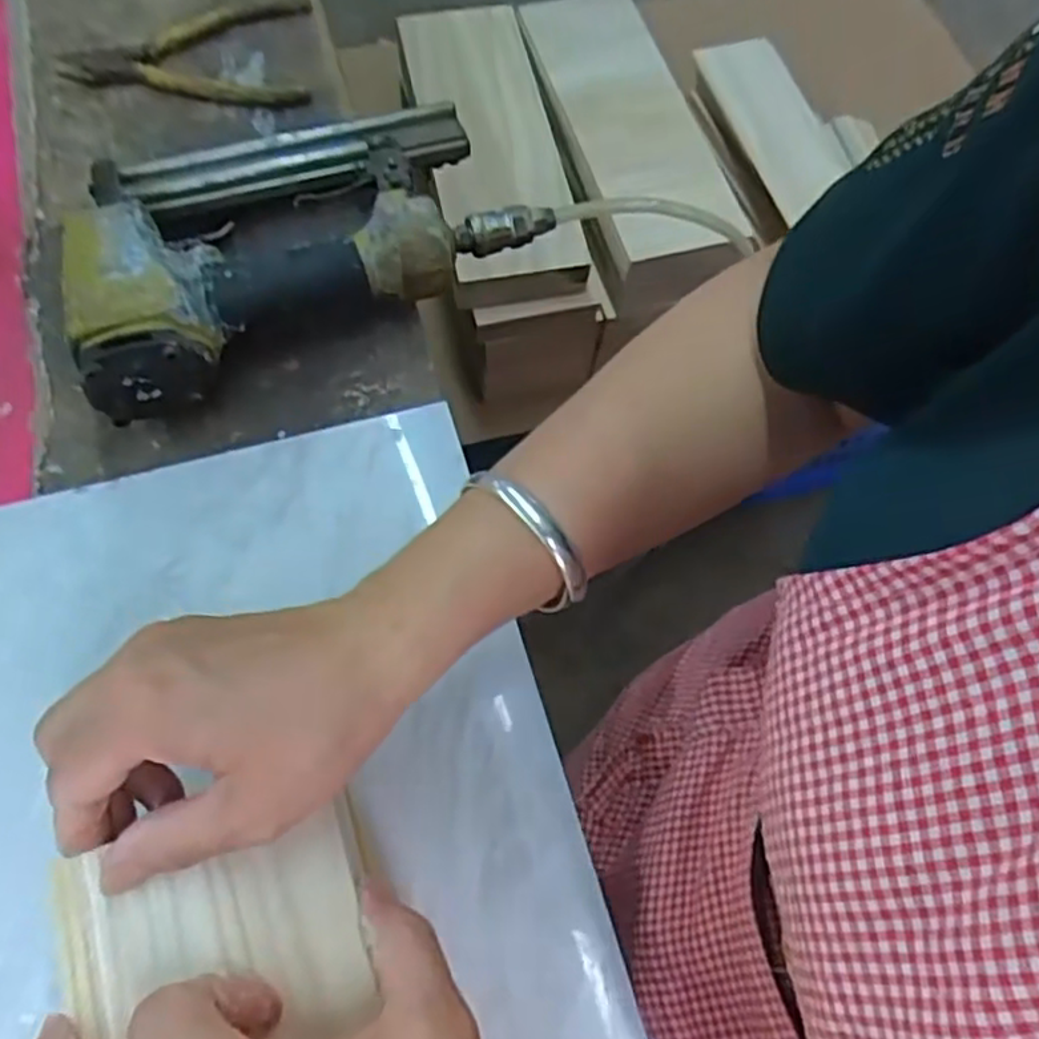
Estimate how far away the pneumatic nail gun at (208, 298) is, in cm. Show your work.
Opposite edges: (96, 410), (548, 208)
Physical size ≈ 26.7 cm
Size in pixels = √((548 - 96)² + (410 - 208)²) = 495 px
Focal length ≈ 830 px
Depth = focal length × physical size / size in pixels = 830 × 26.7 / 495 = 44.8 cm
